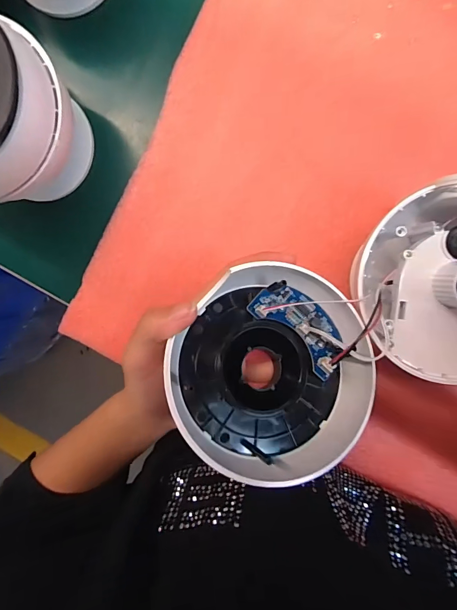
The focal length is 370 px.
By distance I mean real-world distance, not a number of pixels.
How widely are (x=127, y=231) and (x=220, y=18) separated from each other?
0.18 m

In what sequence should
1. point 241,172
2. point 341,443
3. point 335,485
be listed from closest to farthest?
1. point 341,443
2. point 335,485
3. point 241,172

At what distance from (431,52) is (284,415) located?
0.29 metres

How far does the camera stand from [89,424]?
26.0 centimetres

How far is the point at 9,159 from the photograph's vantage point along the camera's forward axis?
0.22 metres

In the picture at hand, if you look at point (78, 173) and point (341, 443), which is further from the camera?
point (78, 173)

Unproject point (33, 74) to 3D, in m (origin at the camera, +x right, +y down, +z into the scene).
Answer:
(-0.119, -0.140, 0.222)

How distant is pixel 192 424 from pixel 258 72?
264mm

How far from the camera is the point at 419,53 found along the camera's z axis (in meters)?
0.28

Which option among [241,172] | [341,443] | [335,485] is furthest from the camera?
[241,172]

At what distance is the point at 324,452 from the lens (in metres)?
0.20

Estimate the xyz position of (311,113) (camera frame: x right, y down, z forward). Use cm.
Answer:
(6.4, -14.8, 28.3)

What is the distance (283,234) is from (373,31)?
0.16 meters

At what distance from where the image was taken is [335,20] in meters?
0.28

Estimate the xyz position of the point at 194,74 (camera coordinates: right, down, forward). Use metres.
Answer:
(-0.027, -0.183, 0.289)

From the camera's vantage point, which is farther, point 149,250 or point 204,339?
point 149,250

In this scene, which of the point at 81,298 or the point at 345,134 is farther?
the point at 81,298

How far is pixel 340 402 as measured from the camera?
224 millimetres

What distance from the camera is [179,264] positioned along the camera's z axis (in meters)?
0.31

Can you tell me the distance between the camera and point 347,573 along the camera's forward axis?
1.258ft

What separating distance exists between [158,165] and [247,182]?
74mm

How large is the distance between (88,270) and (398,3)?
31.6 centimetres

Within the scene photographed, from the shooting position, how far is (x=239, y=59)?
28.5 cm
